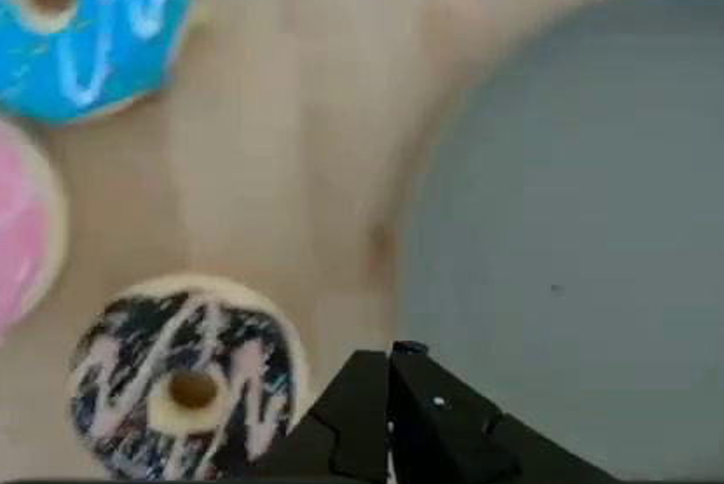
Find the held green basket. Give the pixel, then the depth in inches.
The camera can't see the held green basket from here.
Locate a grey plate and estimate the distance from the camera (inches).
(660, 212), 9.4 inches
